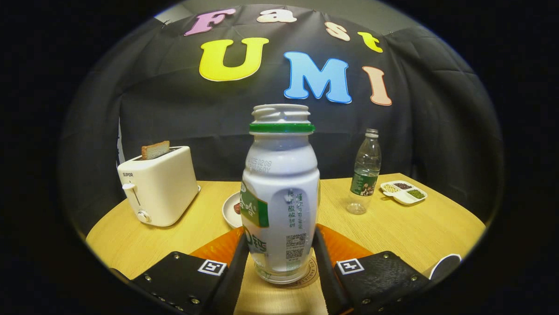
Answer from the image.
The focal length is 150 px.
Prompt: Could you check if the wooden table at [401, 230] is closer to the camera than 400mm? Answer in JSON.
Response: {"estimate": true}

Prompt: whats closer to the camera the round coaster at [307, 279] or the uncapped white bottle at [280, 193]
Answer in JSON.
Response: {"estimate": "uncapped white bottle"}

Prompt: Tell me the distance between the camera and point [260, 254]. (in millimeters) Answer in JSON.
Response: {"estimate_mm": 97}

Prompt: Estimate the distance from the camera to point [409, 137]. (in millimeters) Answer in JSON.
Response: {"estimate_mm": 722}

Prompt: Kindly provide the distance between point [238, 205] and the uncapped white bottle at [280, 193]. (in millimeters) Answer in JSON.
Response: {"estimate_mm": 306}

Prompt: Point [238, 205] is how far from the camera, in millimeters? Answer in JSON.
Response: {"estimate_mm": 346}

Prompt: Compute the depth difference, point [404, 212] minus point [202, 243]. (in millimeters) Answer in JSON.
Response: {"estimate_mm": 51}

